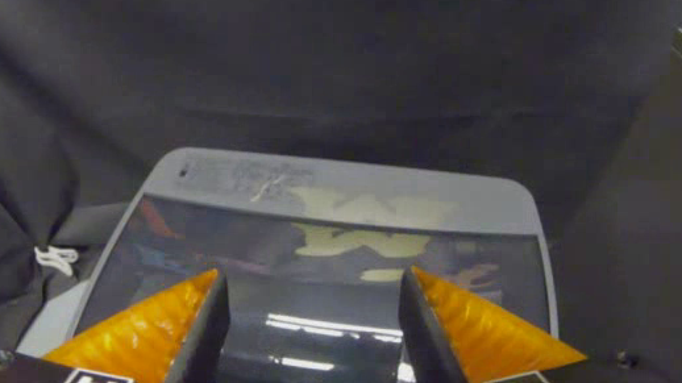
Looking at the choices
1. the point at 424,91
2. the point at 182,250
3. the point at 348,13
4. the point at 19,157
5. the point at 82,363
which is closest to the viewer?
the point at 82,363

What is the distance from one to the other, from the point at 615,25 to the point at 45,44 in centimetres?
93.0

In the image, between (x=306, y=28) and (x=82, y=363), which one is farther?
(x=306, y=28)

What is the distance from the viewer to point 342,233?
0.307m

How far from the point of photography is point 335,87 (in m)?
0.615

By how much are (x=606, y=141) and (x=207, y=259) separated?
2.404ft

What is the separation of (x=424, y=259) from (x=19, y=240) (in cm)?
114.0

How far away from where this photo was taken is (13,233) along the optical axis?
2.951 feet

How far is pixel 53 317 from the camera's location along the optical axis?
35.38 inches

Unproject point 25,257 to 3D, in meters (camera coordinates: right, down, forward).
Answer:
(-0.885, 0.275, 0.958)

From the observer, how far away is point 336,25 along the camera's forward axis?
527 millimetres

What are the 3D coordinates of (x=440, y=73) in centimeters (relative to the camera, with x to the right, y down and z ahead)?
(14.8, -19.4, 58.6)

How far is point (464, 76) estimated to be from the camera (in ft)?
1.936

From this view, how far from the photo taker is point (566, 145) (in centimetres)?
70.1

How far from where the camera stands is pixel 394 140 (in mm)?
701

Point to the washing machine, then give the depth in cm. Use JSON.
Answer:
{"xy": [207, 179], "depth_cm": 33.3}

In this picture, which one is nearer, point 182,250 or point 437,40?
point 182,250

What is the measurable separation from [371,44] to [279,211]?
35.2 cm
